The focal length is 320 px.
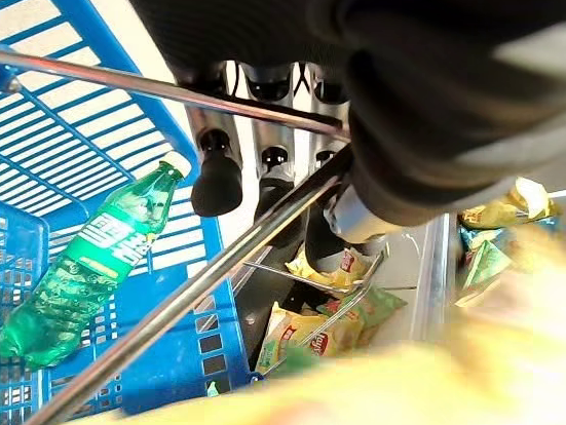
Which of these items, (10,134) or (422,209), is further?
(10,134)

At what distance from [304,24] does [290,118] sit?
3.8cm

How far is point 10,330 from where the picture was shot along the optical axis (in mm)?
234

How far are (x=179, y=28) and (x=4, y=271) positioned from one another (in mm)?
334

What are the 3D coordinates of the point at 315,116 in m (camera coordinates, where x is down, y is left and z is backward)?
(-0.029, -0.010, -0.103)

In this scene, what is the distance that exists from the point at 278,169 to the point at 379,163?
0.068 meters

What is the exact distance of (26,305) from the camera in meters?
0.240

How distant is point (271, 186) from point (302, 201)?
0.044m

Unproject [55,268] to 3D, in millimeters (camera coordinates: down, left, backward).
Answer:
(43, 175, -243)

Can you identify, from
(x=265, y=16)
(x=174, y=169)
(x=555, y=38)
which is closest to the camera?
(x=555, y=38)

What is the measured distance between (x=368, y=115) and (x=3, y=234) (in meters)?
0.372

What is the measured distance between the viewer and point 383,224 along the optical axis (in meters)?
0.090

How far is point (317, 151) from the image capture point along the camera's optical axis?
0.118 m

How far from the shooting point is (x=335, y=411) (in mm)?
105

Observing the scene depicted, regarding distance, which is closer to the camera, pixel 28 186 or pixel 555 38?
pixel 555 38

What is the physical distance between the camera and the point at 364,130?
0.225ft

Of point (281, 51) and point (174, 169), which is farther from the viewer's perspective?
point (174, 169)

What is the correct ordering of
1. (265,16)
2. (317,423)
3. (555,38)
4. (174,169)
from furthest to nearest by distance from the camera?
(174,169) > (317,423) > (265,16) > (555,38)

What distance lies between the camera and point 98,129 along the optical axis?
0.305 meters

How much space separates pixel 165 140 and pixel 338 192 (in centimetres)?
27.1

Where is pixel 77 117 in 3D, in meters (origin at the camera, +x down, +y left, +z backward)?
(-0.086, 0.187, -0.300)

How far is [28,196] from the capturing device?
1.049ft

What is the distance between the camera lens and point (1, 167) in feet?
0.940
